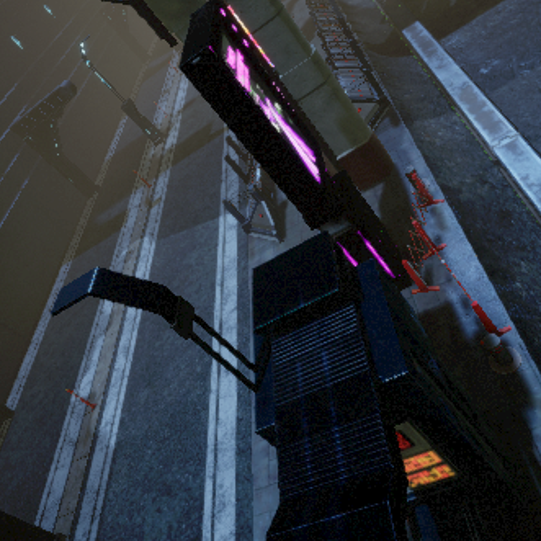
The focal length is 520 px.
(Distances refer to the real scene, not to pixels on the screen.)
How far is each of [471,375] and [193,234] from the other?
9996 millimetres

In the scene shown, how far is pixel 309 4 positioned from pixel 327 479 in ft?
64.9

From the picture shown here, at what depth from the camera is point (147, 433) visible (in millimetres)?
12097

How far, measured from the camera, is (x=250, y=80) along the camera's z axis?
7.80 metres

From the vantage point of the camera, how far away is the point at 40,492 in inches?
515

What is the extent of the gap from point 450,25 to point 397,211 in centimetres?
955

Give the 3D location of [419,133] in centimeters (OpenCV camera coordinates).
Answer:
(381, -363, 1355)

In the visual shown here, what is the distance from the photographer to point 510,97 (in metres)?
13.5

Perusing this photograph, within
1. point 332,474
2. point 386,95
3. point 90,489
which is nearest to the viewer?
point 332,474

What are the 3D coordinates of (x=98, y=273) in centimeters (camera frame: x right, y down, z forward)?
(-170, 1, 506)

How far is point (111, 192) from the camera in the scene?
23.6 meters

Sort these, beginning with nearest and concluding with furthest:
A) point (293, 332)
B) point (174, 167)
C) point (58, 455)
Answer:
point (293, 332) → point (58, 455) → point (174, 167)

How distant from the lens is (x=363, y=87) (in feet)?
49.4

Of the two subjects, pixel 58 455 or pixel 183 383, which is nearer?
pixel 183 383

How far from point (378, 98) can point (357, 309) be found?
33.0 feet

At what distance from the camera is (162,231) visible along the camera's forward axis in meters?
17.9

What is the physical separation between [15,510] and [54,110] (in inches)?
617

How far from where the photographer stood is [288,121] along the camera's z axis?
873 cm

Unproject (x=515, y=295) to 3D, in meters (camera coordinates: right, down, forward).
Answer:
(4.14, 0.33, 9.47)

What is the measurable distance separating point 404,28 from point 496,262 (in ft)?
36.1

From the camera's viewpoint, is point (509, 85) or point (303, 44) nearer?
point (303, 44)

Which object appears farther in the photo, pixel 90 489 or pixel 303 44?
pixel 90 489

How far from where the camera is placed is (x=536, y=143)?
12079 millimetres
